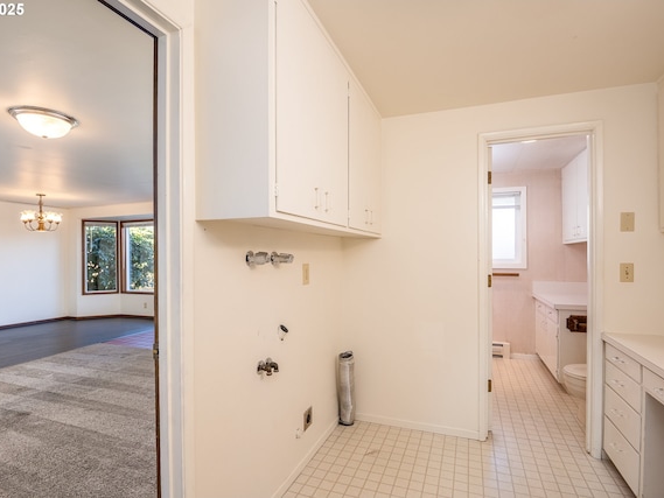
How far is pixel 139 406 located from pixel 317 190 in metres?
2.67

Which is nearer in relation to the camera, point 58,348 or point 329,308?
point 329,308

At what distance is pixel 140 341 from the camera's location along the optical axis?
17.8 feet

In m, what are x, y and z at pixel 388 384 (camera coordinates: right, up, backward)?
(0.43, -1.03, -2.64)

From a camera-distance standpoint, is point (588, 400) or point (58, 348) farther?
point (58, 348)

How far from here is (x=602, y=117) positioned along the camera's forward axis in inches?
84.1

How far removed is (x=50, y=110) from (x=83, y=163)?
5.41 ft

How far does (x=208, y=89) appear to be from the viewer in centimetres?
127

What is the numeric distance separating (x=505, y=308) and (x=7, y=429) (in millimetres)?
4922

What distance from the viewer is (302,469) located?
2074 mm

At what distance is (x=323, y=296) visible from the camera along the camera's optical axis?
8.01ft

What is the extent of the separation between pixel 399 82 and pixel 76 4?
61.6 inches

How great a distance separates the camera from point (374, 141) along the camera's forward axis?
2.45m

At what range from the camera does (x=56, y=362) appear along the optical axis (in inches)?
171

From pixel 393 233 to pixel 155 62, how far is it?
182 cm

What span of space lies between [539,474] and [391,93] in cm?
245

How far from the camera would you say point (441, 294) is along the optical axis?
2.48 m

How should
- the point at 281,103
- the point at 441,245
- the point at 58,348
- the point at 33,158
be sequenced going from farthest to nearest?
the point at 58,348 → the point at 33,158 → the point at 441,245 → the point at 281,103

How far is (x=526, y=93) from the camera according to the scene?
220cm

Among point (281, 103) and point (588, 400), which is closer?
point (281, 103)

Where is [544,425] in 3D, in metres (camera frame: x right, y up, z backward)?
(1.58, -1.30, -2.53)

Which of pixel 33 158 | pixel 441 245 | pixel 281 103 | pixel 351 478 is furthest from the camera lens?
pixel 33 158

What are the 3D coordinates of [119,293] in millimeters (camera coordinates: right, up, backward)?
(-4561, -953, -7684)
